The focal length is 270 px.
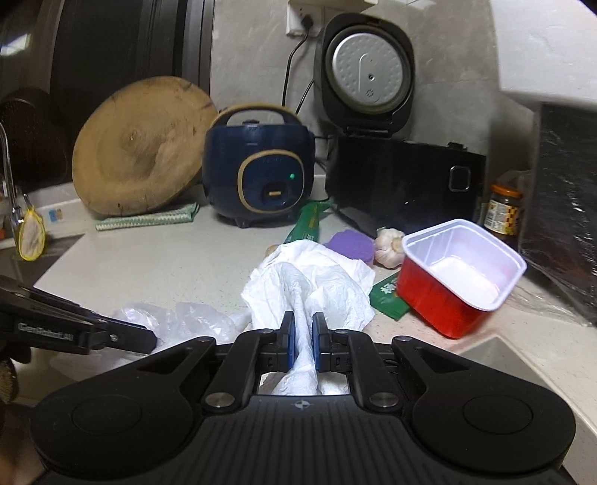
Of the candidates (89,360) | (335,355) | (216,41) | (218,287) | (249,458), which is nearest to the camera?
(249,458)

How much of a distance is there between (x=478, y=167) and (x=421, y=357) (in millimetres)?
459

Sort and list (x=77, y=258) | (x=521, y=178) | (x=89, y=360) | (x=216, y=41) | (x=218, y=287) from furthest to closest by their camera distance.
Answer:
1. (x=216, y=41)
2. (x=521, y=178)
3. (x=77, y=258)
4. (x=218, y=287)
5. (x=89, y=360)

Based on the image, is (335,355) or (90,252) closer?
(335,355)

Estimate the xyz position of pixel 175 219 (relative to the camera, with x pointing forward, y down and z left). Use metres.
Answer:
(0.549, -0.073, 0.269)

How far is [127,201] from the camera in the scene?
1.829 feet

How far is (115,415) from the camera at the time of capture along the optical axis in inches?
1.76

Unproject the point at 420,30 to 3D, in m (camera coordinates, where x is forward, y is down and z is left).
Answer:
(0.580, -0.673, -0.356)

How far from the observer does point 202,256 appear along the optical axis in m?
0.408

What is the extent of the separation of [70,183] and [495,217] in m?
1.033

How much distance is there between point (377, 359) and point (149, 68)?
2.891 feet

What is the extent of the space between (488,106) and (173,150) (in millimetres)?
737

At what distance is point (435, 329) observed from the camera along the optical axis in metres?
0.257

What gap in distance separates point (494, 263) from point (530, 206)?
0.124 m

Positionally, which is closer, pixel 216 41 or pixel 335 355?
pixel 335 355

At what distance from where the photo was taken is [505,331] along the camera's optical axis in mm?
242

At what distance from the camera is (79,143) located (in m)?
0.511

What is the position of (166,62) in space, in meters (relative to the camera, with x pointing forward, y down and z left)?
(0.584, -0.545, 0.385)

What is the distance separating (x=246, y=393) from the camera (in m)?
0.062

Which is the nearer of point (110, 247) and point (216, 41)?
point (110, 247)

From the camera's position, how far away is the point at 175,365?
0.073m

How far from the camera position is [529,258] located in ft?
1.087

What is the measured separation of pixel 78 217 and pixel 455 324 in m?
0.867
